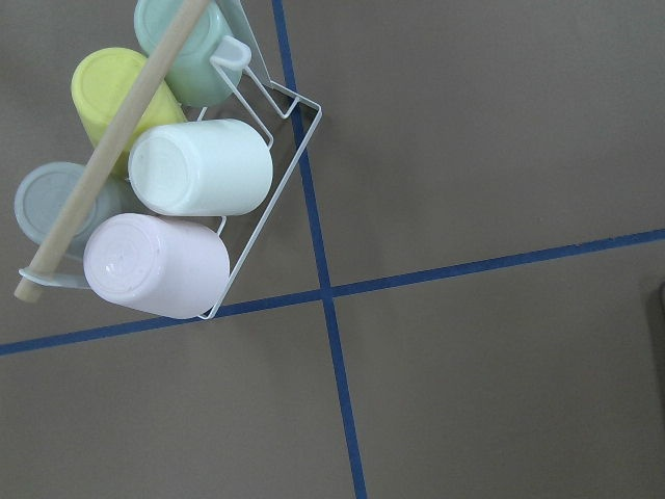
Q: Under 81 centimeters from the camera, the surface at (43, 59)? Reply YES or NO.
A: YES
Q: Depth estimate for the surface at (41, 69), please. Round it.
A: 49 centimeters
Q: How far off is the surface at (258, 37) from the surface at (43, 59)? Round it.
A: 22 centimeters
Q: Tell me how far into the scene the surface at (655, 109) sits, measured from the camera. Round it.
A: 45 centimeters
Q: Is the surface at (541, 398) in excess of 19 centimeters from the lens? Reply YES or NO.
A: YES
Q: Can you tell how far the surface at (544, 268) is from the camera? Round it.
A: 44 centimeters
